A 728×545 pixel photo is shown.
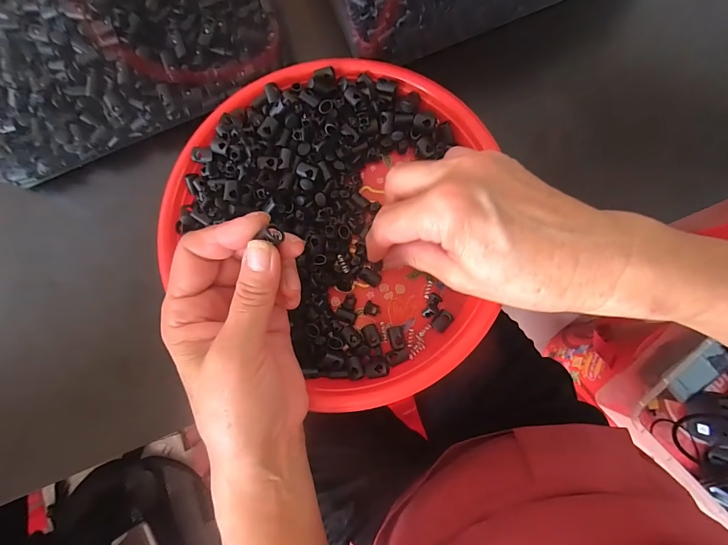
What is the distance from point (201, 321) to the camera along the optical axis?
0.593 feet

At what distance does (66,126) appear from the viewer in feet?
0.881

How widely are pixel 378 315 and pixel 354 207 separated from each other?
80mm

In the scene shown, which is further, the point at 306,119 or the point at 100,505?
the point at 100,505

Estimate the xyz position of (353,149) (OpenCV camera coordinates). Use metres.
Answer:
(-0.008, -0.091, 0.263)

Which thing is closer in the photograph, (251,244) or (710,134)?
(251,244)

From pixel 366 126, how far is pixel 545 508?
31.6 cm

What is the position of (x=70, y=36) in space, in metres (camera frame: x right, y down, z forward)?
(-0.213, -0.171, 0.258)

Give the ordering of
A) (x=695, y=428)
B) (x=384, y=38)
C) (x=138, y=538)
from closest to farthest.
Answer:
(x=384, y=38) → (x=138, y=538) → (x=695, y=428)

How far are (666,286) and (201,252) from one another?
0.701ft

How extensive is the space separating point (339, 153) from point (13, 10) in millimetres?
271

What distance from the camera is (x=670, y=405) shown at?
1.939 ft

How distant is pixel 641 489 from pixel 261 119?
41.0cm

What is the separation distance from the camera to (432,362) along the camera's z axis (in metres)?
0.233

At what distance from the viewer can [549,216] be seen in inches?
6.28

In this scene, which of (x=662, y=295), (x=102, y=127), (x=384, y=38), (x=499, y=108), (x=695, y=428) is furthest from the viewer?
(x=695, y=428)

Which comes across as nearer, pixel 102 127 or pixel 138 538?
pixel 102 127

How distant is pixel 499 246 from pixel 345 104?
16.3 cm

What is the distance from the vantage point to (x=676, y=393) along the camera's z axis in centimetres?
55.4

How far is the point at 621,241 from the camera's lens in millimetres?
159

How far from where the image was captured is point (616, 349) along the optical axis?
0.664 metres

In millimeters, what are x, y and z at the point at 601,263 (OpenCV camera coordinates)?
(104, -4, 156)

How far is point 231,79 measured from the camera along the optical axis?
276 mm
